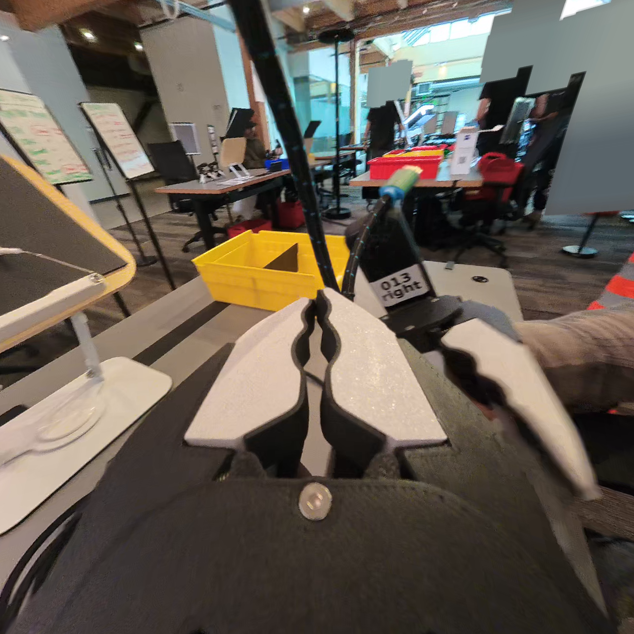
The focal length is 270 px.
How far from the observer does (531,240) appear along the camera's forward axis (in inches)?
107.43

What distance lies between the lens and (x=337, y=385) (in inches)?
3.03

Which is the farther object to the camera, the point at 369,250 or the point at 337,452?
the point at 337,452

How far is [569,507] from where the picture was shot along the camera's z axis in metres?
0.25

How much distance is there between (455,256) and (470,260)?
130mm

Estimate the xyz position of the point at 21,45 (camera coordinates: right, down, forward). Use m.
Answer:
(-4.975, -4.574, 4.485)

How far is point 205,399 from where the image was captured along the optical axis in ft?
0.24

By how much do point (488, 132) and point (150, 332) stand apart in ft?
10.20

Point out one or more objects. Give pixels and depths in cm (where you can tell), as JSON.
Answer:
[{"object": "yellow bin", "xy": [261, 271], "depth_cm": 49.6}, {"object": "black braided cable", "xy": [295, 164]}, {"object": "white stand", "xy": [68, 411], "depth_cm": 36.8}]

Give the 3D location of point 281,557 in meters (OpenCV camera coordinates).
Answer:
(-0.006, 0.038, 0.042)

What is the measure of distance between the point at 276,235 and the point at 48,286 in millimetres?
460

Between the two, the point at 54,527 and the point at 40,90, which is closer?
the point at 54,527

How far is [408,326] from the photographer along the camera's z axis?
191 millimetres

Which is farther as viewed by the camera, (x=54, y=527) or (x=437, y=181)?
(x=437, y=181)

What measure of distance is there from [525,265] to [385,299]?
8.892 ft

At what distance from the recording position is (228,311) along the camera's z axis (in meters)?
0.58

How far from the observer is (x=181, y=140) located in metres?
3.09

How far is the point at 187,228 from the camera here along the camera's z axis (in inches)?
157.65
